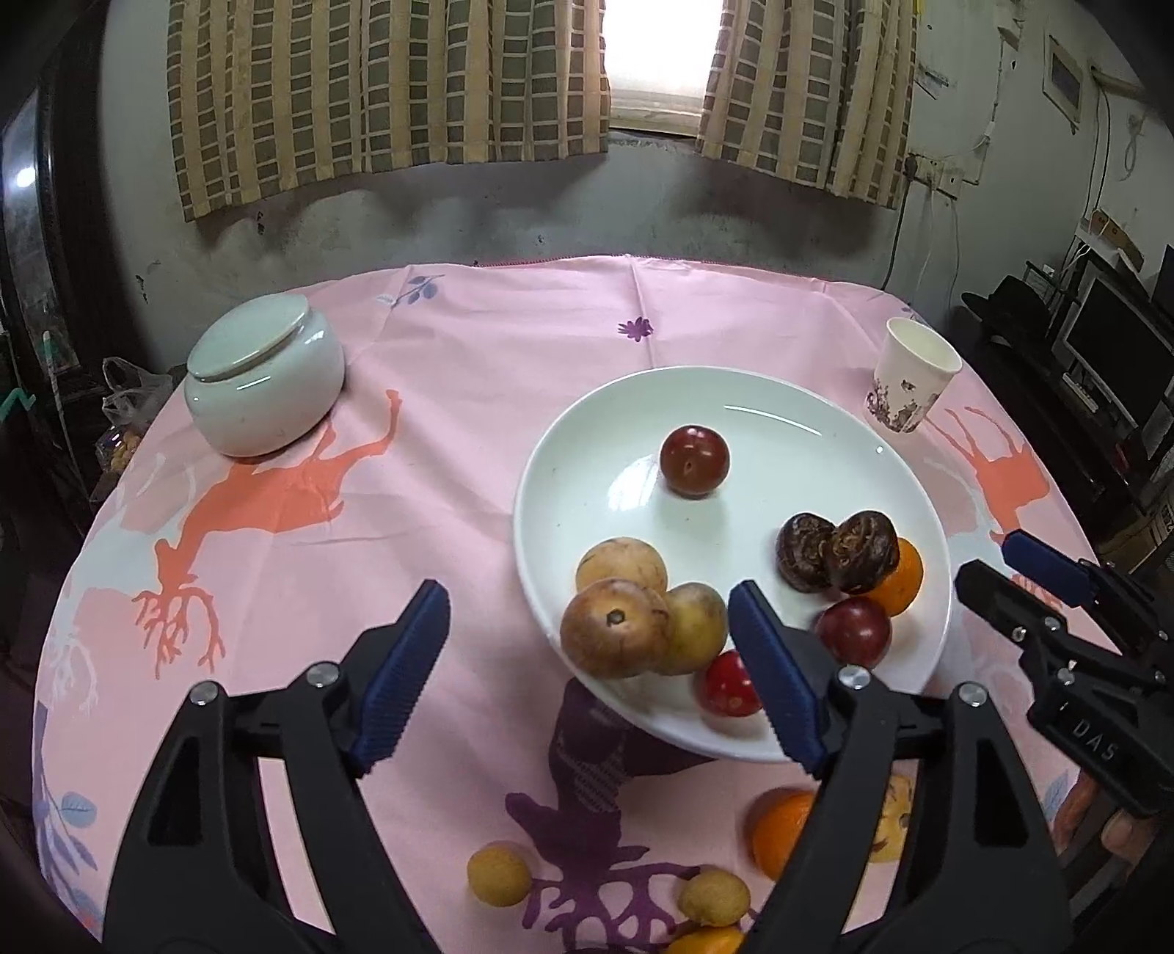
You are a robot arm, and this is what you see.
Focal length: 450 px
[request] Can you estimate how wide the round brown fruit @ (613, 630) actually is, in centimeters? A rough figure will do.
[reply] 4 centimeters
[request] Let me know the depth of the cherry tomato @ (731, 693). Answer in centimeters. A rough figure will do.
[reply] 16 centimeters
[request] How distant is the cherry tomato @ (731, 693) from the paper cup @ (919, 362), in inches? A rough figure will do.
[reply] 10 inches
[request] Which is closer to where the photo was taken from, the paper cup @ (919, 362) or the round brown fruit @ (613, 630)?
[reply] the round brown fruit
